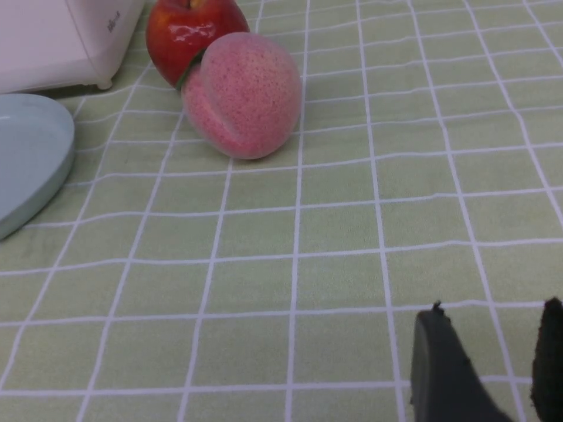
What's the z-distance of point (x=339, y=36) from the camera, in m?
0.480
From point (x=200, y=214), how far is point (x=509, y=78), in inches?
9.6
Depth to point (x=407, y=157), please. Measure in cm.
34.3
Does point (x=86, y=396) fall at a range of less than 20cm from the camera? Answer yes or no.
no
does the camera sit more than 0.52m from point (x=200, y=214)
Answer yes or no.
no
